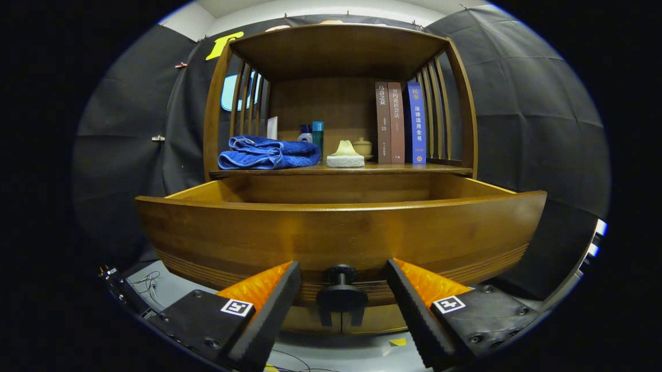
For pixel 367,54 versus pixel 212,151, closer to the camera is pixel 212,151.
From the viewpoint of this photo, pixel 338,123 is 0.631 m away.
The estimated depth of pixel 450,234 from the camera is 0.131 m.
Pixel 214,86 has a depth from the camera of 0.285 m.
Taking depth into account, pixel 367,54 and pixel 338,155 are 0.383 m apart.
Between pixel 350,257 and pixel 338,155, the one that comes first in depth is pixel 350,257.
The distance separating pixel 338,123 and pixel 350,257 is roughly 0.590 m.
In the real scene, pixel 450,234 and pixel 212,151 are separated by 0.420 m, point to point.
